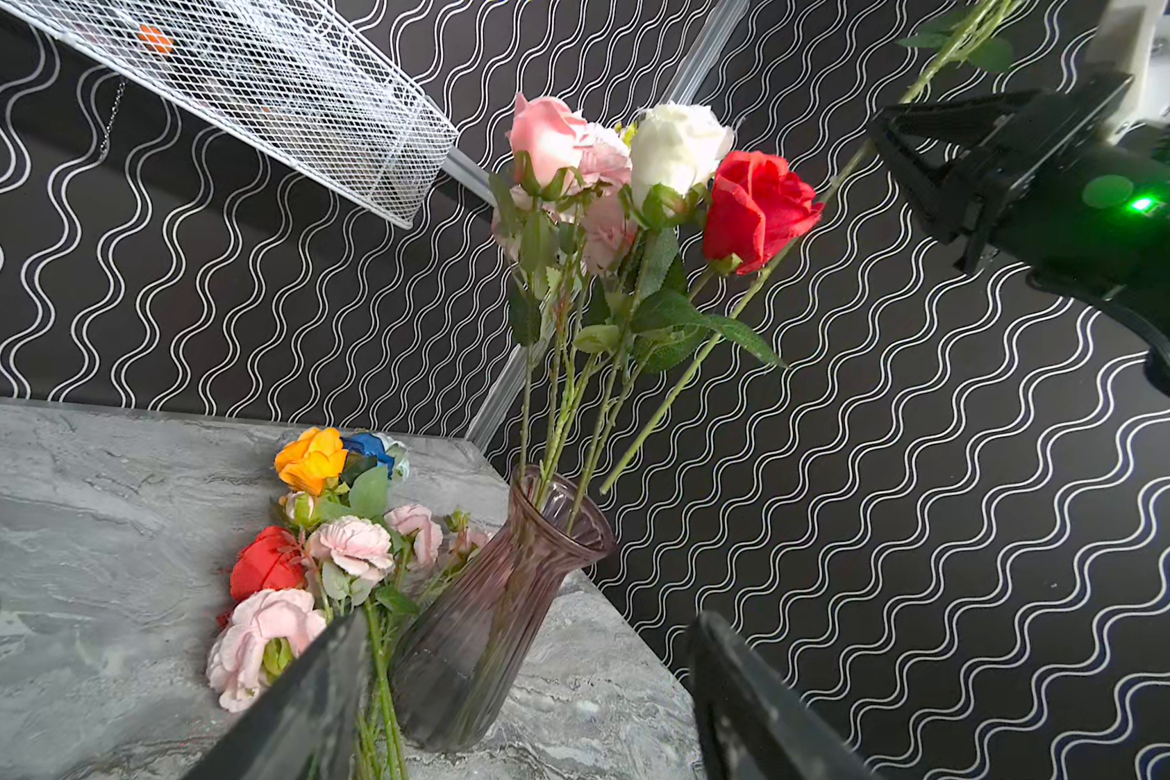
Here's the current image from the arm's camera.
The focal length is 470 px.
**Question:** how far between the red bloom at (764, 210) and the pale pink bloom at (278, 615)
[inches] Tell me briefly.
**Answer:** 15.7 in

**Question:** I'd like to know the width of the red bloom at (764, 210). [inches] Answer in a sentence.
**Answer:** It's about 2.1 in across.

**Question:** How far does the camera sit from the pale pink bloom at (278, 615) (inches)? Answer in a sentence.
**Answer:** The camera is 13.3 in from the pale pink bloom at (278, 615).

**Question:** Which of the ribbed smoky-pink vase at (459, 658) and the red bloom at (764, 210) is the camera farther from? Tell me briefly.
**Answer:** The ribbed smoky-pink vase, I'd say.

